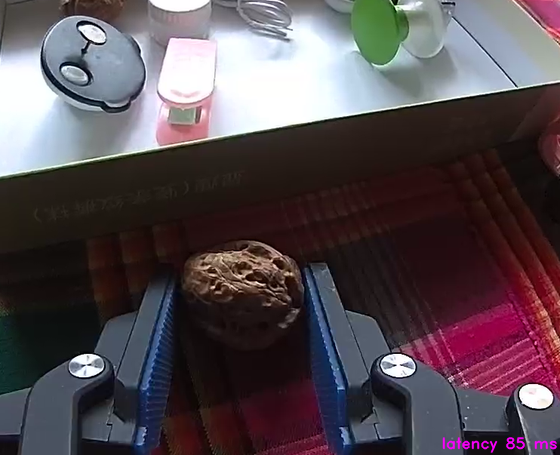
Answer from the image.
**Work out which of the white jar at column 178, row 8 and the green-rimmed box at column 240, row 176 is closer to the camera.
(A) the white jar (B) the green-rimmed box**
B

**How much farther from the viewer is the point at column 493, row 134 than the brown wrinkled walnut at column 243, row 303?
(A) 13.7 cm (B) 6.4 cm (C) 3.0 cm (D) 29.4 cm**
B

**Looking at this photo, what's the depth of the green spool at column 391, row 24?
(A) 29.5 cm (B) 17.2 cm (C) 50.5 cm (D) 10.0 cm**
B

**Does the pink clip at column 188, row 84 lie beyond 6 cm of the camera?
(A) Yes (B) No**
A

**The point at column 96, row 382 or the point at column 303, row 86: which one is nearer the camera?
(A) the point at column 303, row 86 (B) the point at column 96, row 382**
B

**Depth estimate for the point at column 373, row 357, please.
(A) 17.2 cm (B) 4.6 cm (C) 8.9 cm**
C

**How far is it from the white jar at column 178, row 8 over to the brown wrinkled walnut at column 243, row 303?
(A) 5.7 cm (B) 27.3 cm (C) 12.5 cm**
C

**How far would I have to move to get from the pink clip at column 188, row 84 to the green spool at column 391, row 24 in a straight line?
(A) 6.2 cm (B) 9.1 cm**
B

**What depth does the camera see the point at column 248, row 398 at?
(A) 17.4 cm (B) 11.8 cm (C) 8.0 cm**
B

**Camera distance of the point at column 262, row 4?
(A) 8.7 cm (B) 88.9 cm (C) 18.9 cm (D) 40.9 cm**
C

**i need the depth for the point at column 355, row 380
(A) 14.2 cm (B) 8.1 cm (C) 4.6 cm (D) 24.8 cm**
B

